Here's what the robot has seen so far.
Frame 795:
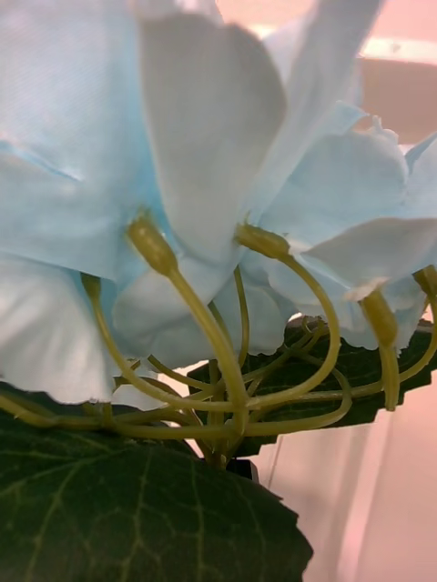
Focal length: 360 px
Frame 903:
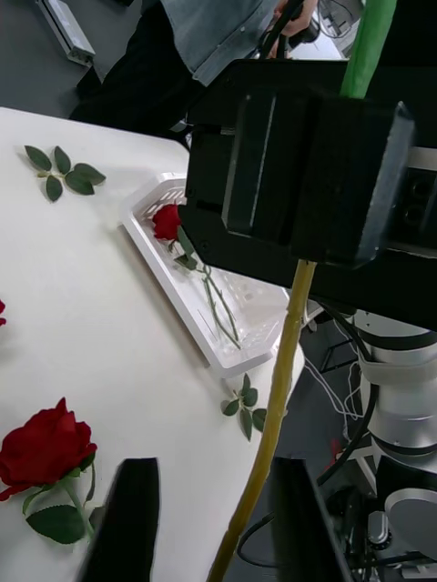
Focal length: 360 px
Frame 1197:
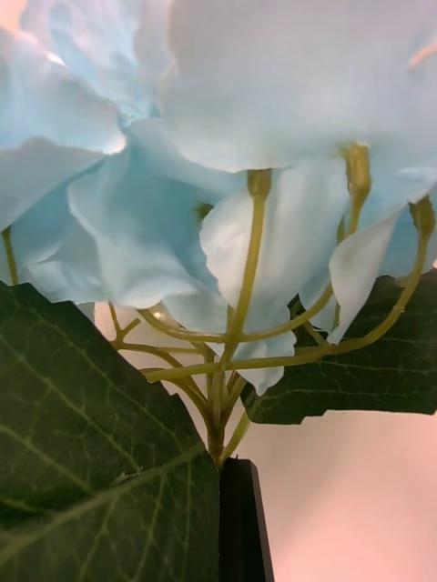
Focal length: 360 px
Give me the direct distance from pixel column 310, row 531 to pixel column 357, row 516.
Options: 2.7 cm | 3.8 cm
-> 2.7 cm
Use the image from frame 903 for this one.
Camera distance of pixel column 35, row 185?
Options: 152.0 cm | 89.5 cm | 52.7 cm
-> 52.7 cm
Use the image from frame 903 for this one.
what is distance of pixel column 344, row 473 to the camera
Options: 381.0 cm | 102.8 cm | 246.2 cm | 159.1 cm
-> 246.2 cm
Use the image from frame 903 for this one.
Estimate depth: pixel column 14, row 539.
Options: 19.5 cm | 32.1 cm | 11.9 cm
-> 32.1 cm
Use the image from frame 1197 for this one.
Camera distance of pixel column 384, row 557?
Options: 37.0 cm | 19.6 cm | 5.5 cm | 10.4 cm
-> 19.6 cm
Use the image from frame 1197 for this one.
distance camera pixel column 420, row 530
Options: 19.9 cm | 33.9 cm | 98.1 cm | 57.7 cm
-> 19.9 cm
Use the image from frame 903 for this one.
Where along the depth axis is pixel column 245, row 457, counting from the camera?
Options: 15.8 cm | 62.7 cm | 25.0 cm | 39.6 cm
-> 62.7 cm
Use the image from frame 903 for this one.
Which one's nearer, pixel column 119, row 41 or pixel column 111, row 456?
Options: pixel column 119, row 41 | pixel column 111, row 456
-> pixel column 111, row 456
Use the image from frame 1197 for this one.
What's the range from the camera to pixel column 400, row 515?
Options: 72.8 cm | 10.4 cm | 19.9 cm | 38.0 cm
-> 19.9 cm
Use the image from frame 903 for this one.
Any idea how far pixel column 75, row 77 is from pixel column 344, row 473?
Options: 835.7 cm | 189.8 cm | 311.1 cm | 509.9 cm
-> 311.1 cm
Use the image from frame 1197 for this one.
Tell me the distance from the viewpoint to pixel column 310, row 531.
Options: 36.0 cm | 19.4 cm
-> 19.4 cm
